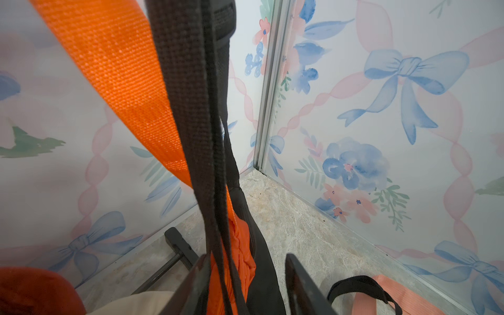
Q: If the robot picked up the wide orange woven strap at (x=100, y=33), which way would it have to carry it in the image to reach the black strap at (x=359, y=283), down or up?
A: down
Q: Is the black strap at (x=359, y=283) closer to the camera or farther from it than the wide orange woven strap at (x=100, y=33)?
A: farther
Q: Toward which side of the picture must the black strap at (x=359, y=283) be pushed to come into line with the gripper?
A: left
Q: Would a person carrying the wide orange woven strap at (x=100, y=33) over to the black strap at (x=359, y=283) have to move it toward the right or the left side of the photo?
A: right
